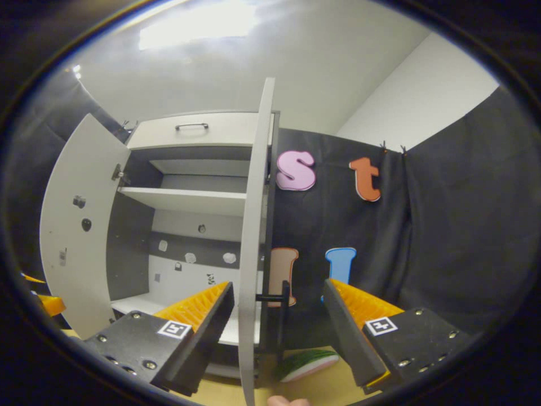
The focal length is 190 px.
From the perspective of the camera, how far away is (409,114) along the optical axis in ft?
2.566

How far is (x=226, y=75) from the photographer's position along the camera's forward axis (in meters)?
1.306

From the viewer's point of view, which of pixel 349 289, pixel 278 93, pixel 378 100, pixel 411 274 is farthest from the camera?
pixel 278 93

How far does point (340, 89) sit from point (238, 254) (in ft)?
6.038

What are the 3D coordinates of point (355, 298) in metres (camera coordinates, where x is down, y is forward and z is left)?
(0.076, 0.100, -0.060)

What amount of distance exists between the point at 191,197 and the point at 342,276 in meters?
0.672

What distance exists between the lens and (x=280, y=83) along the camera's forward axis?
55.17 inches

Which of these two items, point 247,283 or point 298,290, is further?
point 298,290

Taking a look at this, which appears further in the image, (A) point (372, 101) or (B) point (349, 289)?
(A) point (372, 101)

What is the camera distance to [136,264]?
551mm

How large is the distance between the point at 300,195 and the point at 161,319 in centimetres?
75.4

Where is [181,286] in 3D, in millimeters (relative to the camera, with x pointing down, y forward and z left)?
(405, 630, 389)

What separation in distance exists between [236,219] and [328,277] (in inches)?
18.68

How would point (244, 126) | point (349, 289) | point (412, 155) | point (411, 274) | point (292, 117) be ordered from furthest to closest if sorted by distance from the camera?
point (292, 117) → point (412, 155) → point (411, 274) → point (244, 126) → point (349, 289)

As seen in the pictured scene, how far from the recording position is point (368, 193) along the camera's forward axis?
766 millimetres

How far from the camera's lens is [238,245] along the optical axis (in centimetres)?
69.8

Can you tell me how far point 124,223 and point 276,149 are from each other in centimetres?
59.0

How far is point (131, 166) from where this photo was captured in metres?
0.489

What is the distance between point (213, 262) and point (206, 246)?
82mm

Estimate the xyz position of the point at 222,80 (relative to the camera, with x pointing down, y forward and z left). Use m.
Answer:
(-1.394, 1.375, 0.490)

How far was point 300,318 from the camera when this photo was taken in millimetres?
611

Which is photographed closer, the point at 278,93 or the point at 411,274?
the point at 411,274

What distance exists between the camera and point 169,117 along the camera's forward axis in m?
0.513
